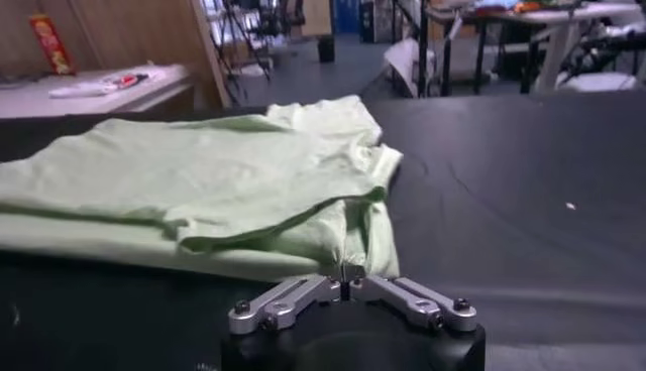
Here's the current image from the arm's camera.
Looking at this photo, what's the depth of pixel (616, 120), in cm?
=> 42.2 cm
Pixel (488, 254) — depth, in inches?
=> 10.0 in
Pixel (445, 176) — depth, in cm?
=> 35.4 cm
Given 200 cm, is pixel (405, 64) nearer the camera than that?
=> no
